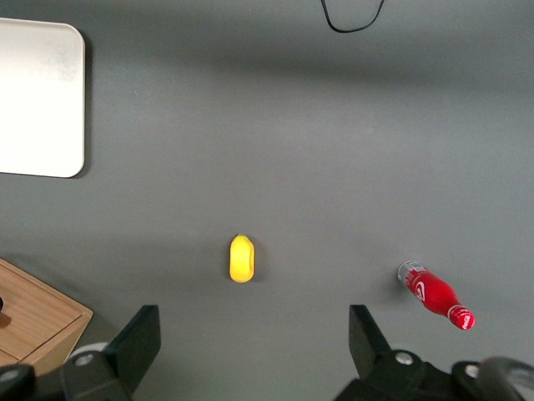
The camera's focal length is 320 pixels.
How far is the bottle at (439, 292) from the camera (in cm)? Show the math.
Real span ~ 5.1 cm
Edges: (425, 307), (448, 284)
Apparent span = sqrt((448 - 425)**2 + (307 - 284)**2) = 33 px
Depth = focal length * real span / apparent span = 320 * 5.1 / 33 = 49.5 cm
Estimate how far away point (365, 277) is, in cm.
61.5
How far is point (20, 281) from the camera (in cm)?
58.5
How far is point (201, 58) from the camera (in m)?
0.566
